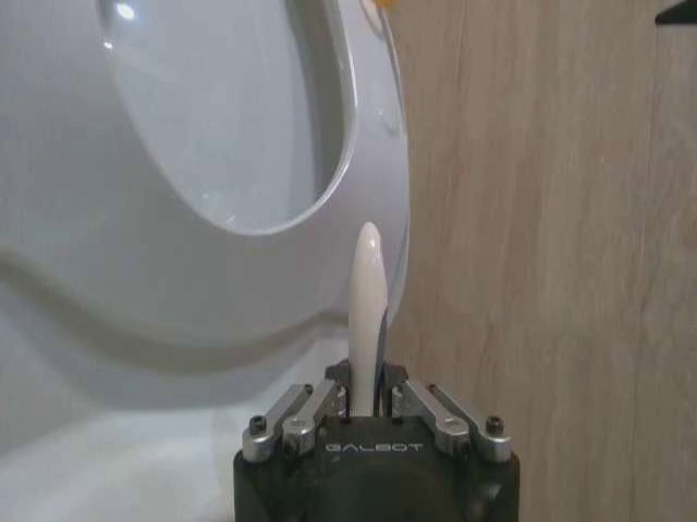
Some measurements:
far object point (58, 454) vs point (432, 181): point (432, 181)
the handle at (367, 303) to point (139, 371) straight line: 168 mm
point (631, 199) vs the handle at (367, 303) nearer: the handle at (367, 303)
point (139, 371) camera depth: 246 mm
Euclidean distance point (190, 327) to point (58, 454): 86 mm
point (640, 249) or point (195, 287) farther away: point (640, 249)
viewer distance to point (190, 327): 241 mm
